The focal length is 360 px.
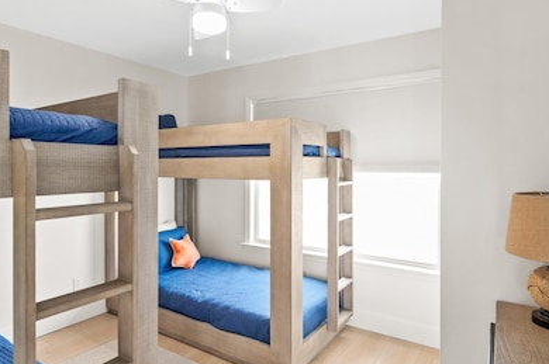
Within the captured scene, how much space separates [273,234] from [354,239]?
1.21 metres

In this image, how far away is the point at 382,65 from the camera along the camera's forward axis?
321 cm

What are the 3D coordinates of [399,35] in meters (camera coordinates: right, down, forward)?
(1.07, -1.28, 3.12)

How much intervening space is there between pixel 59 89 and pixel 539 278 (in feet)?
11.5

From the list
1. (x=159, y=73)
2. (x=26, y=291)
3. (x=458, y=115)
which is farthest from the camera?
(x=159, y=73)

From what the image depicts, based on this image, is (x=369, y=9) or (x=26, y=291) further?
(x=369, y=9)

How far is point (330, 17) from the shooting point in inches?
109

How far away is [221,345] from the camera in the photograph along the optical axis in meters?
2.83

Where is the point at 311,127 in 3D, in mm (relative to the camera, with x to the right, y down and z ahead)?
(270, -425, 2716)

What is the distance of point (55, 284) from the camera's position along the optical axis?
309 centimetres

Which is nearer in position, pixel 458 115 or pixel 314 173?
pixel 458 115

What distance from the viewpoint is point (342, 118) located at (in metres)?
3.45

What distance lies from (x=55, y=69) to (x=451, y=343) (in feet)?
11.4

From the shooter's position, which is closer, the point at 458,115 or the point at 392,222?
the point at 458,115

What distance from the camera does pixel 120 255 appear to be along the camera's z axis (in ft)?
4.72

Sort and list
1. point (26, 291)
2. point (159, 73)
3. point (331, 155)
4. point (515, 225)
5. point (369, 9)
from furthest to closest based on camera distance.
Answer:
1. point (159, 73)
2. point (331, 155)
3. point (369, 9)
4. point (515, 225)
5. point (26, 291)

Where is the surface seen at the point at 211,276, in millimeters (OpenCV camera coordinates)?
(-634, 918, 3535)

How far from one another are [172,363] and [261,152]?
1736mm

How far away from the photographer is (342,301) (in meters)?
3.47

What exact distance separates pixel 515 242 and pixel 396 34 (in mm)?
2320

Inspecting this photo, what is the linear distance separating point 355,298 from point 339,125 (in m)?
1.63

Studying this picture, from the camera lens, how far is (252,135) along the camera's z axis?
101 inches

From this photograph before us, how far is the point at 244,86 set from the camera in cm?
395
